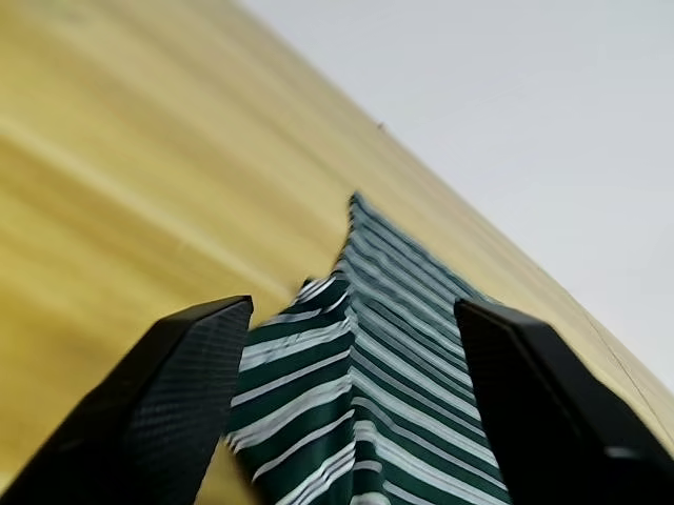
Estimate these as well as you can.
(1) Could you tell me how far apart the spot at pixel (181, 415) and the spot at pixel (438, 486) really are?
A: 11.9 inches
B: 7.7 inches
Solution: B
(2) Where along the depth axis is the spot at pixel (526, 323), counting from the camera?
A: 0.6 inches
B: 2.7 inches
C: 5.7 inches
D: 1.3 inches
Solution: B
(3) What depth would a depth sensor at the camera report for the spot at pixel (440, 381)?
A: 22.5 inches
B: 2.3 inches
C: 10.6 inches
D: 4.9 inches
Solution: C
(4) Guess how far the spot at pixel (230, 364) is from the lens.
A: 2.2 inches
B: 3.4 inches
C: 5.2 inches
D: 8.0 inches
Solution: B
